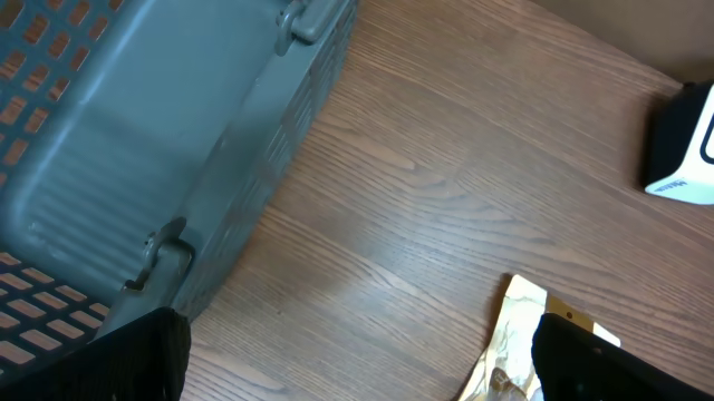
Is the grey perforated plastic basket seen at [164, 93] within a radius of 70 centimetres around the gripper fingertips?
A) No
B) Yes
B
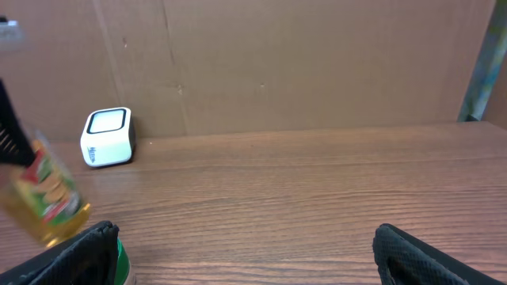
Is the bottle seen at [43, 201] within a radius of 35 centimetres around the gripper fingertips?
A) Yes
B) No
A
